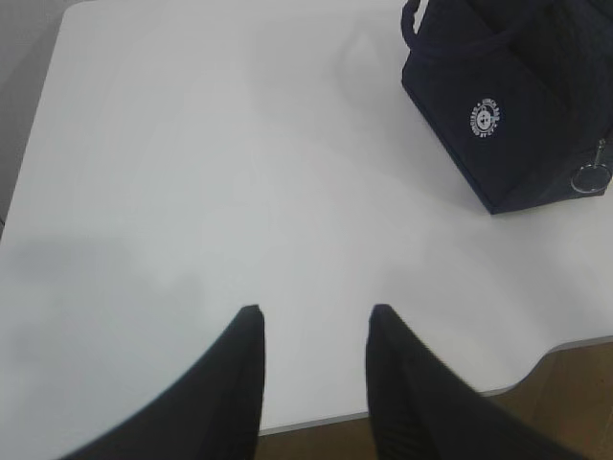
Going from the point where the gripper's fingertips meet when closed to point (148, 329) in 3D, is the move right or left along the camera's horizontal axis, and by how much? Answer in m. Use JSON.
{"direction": "left", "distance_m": 0.129}

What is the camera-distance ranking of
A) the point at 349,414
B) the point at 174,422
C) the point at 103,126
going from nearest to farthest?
the point at 174,422 → the point at 349,414 → the point at 103,126

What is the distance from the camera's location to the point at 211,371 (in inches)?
3.35

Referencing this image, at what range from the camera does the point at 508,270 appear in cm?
40.3

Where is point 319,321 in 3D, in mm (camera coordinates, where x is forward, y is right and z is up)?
(380, 10, -86)

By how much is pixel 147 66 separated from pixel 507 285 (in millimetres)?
484

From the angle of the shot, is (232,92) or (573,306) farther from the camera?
(232,92)

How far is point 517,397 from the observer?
1.150 feet

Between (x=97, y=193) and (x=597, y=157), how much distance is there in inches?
17.65

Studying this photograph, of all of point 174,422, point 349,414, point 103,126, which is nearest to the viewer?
point 174,422

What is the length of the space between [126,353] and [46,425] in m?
0.069

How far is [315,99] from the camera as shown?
549 millimetres

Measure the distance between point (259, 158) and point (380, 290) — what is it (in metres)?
0.193

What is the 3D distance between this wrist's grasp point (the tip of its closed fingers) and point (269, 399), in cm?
24.8

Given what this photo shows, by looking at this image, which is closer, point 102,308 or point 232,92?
point 102,308

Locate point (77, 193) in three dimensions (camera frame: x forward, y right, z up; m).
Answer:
(0.471, -0.228, 0.021)

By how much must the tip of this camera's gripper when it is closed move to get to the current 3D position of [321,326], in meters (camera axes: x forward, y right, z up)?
(0.257, 0.009, -0.058)

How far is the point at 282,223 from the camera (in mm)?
441

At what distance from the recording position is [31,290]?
15.97 inches

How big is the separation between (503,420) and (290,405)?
0.964 ft

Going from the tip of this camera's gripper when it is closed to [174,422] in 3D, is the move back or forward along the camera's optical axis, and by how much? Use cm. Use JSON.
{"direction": "back", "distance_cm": 5.1}

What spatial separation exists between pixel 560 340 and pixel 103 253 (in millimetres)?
387

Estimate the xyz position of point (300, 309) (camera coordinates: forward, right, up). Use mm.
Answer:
(387, -5, -78)

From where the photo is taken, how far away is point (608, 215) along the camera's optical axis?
0.436 meters

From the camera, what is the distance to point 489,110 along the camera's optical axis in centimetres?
41.4

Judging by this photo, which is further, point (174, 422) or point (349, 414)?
point (349, 414)

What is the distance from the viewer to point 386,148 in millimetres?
497
